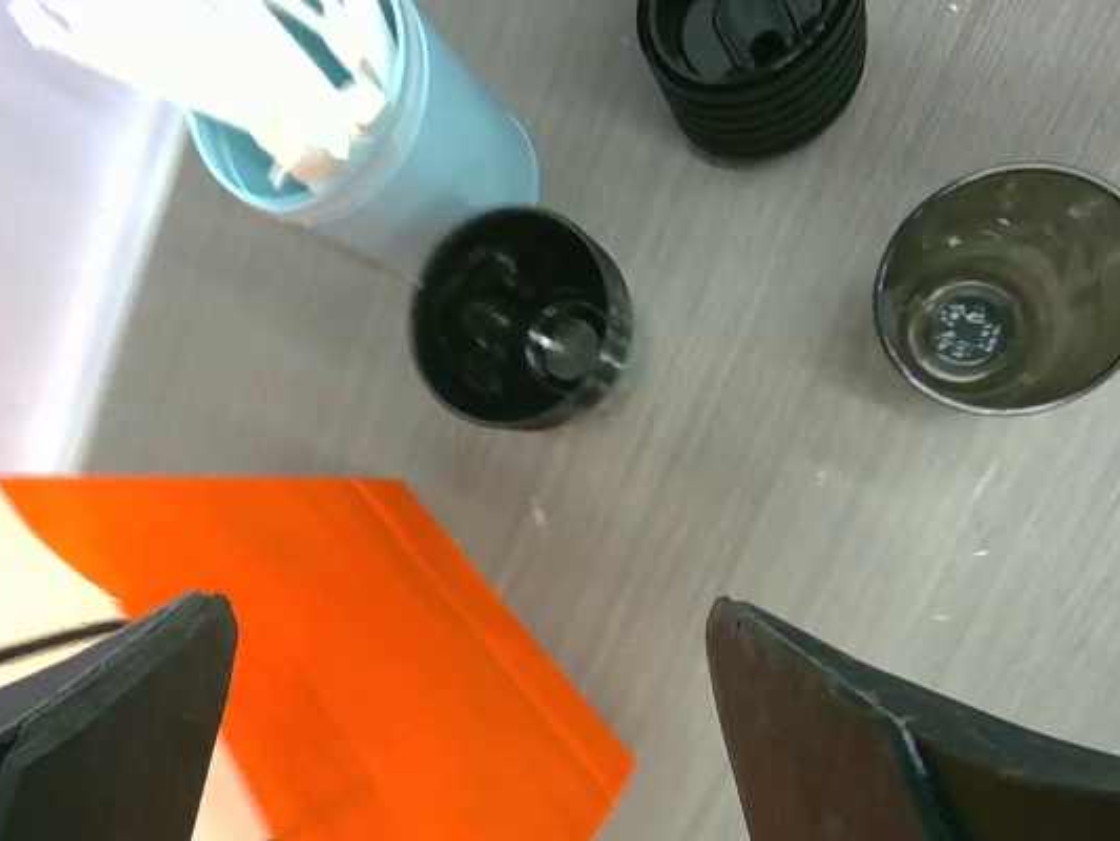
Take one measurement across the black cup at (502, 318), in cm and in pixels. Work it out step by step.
Real size ≈ 9.2 cm
Edge pixels: (410, 318), (631, 318)
Apparent size = 631 - 410 = 221 px
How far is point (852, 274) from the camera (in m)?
0.395
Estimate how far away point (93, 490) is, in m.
0.270
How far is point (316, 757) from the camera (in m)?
0.244
